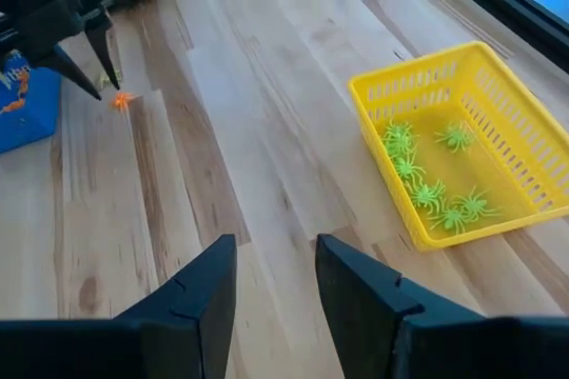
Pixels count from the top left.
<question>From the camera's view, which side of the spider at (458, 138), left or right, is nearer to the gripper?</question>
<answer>left</answer>
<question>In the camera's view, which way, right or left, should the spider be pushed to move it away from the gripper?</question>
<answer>right</answer>
